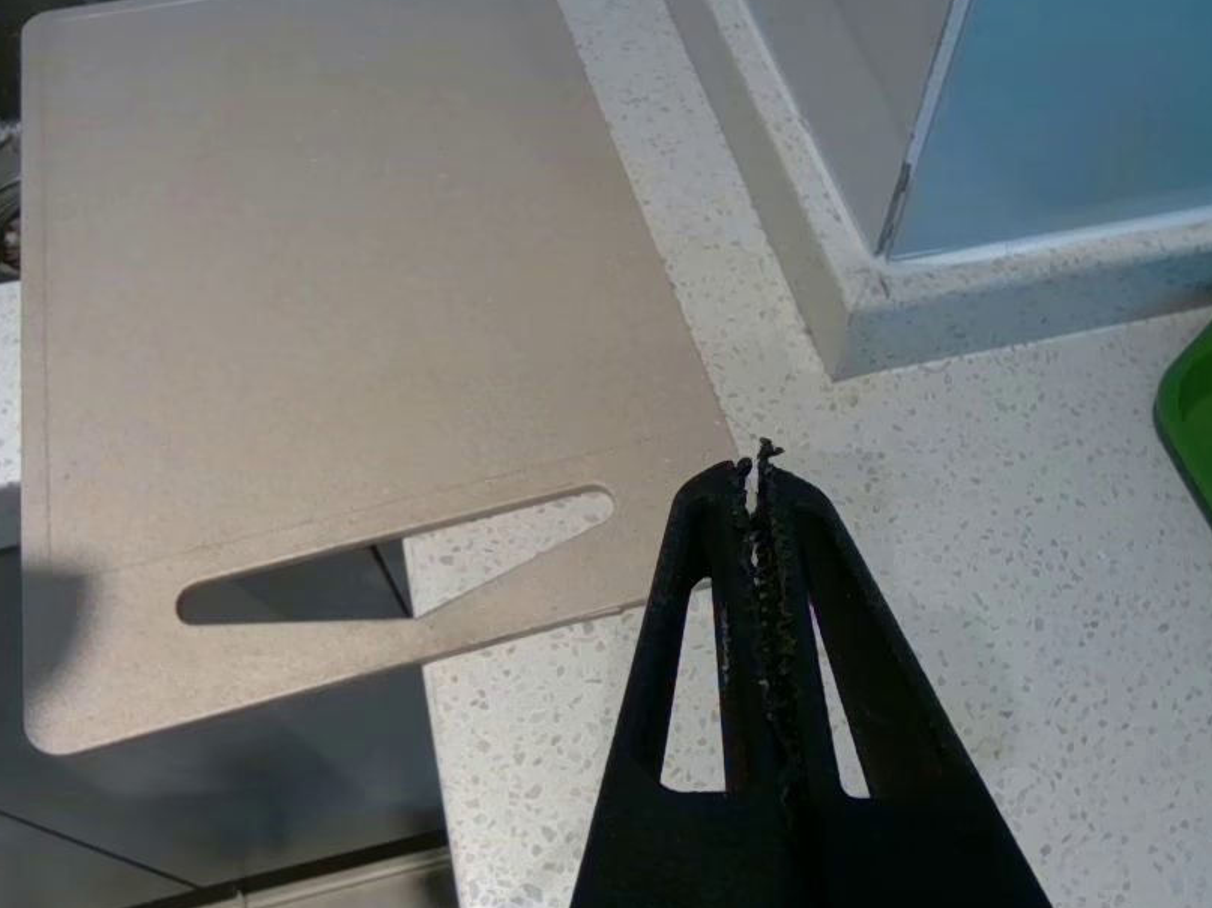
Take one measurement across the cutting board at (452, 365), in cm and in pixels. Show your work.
Real size ≈ 26.0 cm
Edges: (23, 374), (699, 360)
Apparent size = √((699 - 23)² + (374 - 360)²) = 676 px
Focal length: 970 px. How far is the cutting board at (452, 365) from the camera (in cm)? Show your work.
Distance = focal length · real size / apparent size = 970 · 26.0 / 676 = 37.3 cm
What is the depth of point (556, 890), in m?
0.288
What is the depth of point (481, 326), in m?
0.377
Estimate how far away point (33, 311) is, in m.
0.381
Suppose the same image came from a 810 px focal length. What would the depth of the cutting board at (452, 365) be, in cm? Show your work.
Distance = focal length · real size / apparent size = 810 · 26.0 / 676 = 31.2 cm
